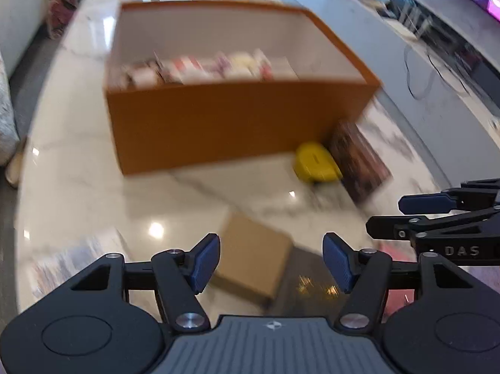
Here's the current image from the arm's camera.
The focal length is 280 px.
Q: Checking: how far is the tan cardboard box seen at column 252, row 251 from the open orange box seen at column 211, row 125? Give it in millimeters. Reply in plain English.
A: Somewhere around 125 mm.
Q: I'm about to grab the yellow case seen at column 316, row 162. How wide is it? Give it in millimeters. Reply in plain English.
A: Somewhere near 53 mm.
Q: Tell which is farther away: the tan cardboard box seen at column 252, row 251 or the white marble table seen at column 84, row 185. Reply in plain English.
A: Looks like the white marble table.
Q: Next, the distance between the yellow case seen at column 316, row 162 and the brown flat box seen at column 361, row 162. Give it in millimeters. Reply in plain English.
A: approx 54 mm
